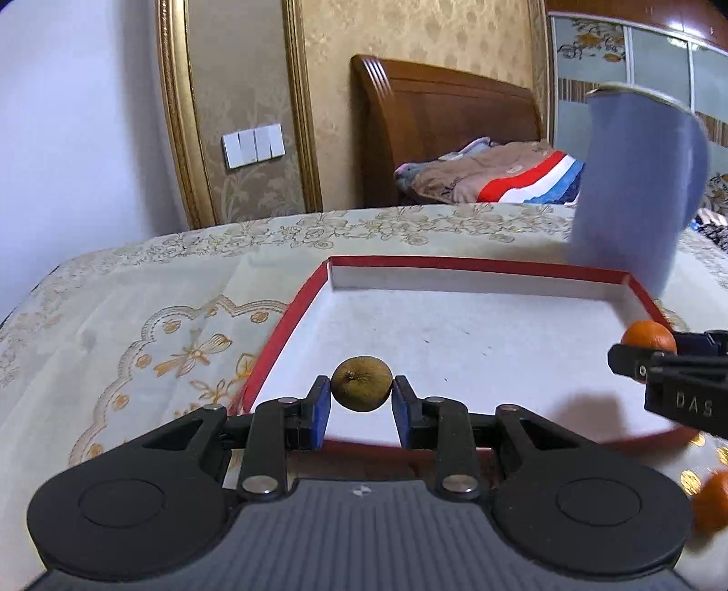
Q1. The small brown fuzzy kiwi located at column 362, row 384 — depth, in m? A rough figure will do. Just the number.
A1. 0.15

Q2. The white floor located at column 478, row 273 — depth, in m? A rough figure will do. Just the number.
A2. 0.31

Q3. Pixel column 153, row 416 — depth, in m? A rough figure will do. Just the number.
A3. 0.22

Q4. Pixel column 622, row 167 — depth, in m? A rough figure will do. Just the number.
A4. 0.26

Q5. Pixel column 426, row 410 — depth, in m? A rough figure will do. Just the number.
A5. 0.11

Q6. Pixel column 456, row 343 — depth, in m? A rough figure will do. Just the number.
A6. 0.27

